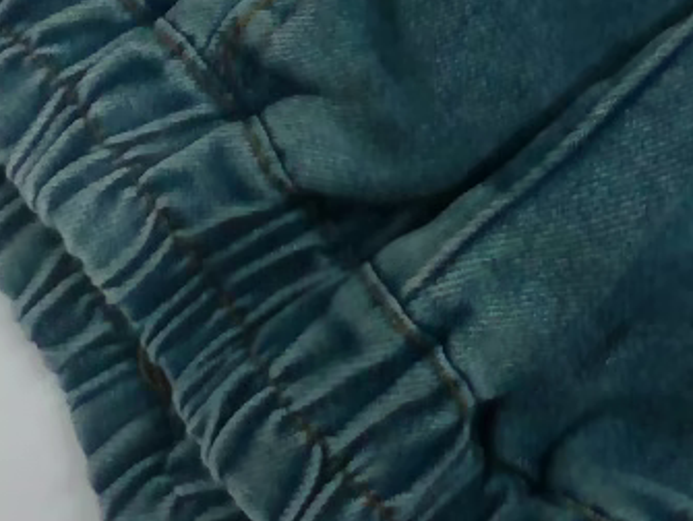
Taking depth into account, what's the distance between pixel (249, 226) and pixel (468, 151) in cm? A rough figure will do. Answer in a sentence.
The distance is about 5 cm.
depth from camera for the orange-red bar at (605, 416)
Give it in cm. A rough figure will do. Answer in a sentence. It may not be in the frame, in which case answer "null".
null
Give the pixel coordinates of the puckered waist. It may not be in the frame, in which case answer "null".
(261, 412)
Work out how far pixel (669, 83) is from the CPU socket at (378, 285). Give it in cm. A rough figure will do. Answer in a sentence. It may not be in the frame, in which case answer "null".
null
